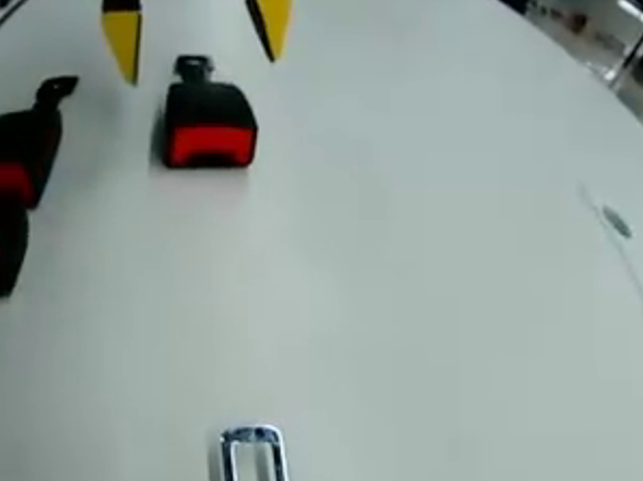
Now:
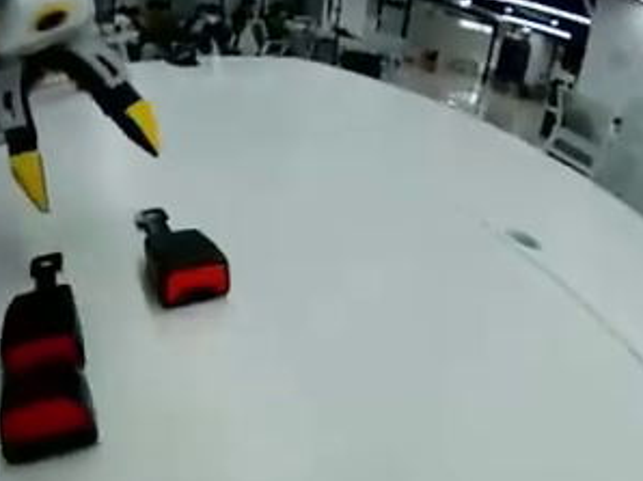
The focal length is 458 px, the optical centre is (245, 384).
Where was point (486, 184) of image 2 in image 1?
[596, 150]
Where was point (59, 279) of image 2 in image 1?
[61, 105]
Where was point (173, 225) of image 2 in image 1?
[212, 77]
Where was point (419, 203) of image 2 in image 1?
[515, 136]
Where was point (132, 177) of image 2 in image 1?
[198, 18]
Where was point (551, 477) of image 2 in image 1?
out of view
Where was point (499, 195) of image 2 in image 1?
[606, 166]
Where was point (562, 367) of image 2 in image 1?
[608, 385]
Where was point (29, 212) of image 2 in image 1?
[70, 33]
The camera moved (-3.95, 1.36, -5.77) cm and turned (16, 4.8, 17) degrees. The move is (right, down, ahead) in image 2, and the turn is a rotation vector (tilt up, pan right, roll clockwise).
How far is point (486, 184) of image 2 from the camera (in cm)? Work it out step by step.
Same point in image 1: (596, 150)
Lens distortion: too large to triangulate
Depth ≈ 57.5 cm
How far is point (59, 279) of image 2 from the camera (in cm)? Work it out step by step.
Same point in image 1: (61, 105)
Lens distortion: too large to triangulate
Depth ≈ 33.9 cm
